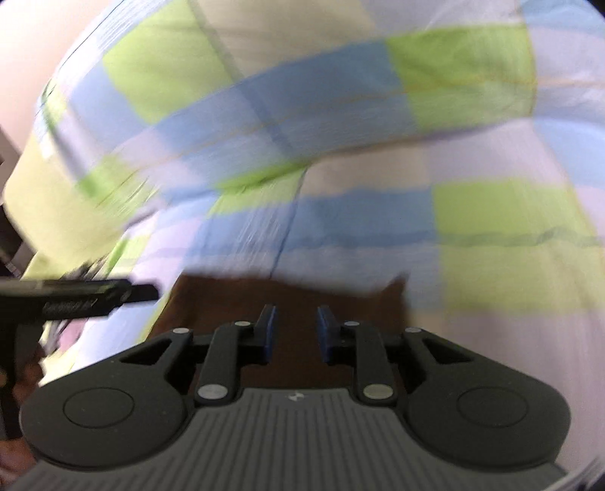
- pixel x=321, y=254 camera range (inches): 11.4
- pixel x=110, y=269 camera range (inches): 20.5
- pixel x=208, y=189 camera range (inches): 18.9
- pixel x=418, y=120 camera range (inches): 12.1
- pixel x=163, y=21 camera range (inches): 9.5
- pixel x=142, y=87 camera range (inches): 12.3
- camera depth of pixel x=351, y=269 (inches): 10.3
- Euclidean distance pixel x=142, y=87 to pixel x=418, y=120 (inches): 15.0
